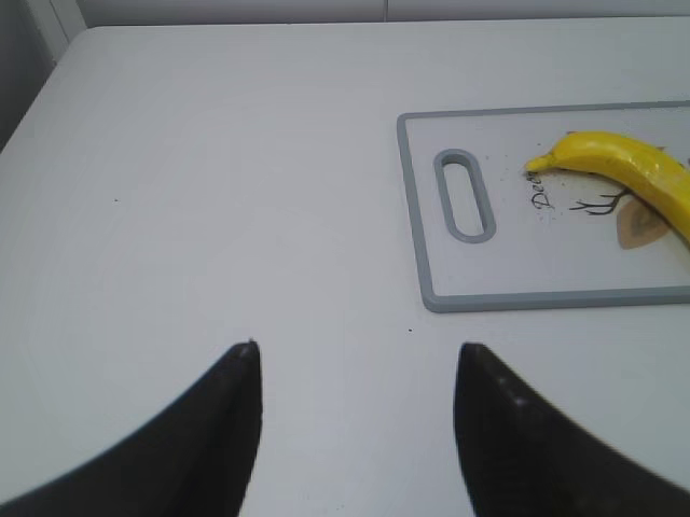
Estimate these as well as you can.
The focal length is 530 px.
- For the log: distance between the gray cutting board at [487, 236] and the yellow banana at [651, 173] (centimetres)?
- Looks like 13.9 cm.
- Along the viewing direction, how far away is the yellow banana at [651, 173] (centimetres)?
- Its depth is about 42.6 cm.
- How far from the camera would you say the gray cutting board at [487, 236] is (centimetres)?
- Close to 42.5 cm.
